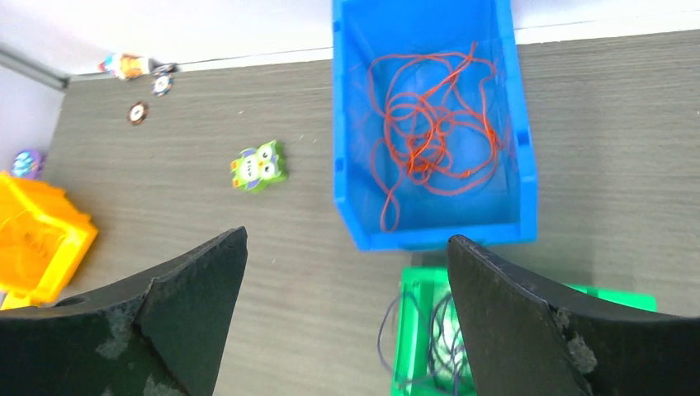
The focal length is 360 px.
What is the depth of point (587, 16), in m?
0.353
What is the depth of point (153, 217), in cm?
51.4
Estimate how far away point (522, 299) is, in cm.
8.4
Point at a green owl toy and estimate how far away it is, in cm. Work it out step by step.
Position in the image: (258, 169)
Endpoints: (252, 148), (264, 188)
Size in the image = √((264 − 252)² + (188 − 148)²) = 42 px
True size ≈ 5.4 cm
Depth = focal length × true size ÷ size in the image = 360 × 5.4 ÷ 42 = 46.3 cm
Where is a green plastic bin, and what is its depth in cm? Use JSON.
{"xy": [423, 280], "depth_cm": 31.4}
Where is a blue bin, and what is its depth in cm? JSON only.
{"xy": [387, 26], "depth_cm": 36.4}
